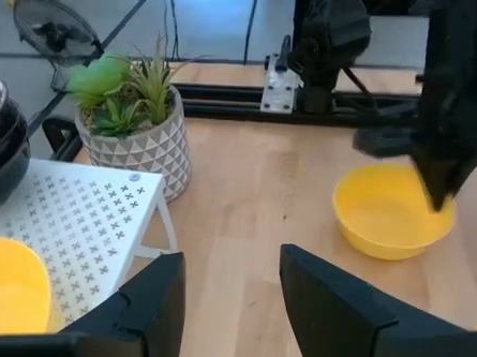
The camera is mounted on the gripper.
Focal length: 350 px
Would a gripper starting at the right edge of the image have less or more risk of hitting the bowl at (392, 209) than one at the left edge?
=> more
Would the white perforated rack at (82, 219) be on the right or left hand side of a person facing the camera head-on?
=> right
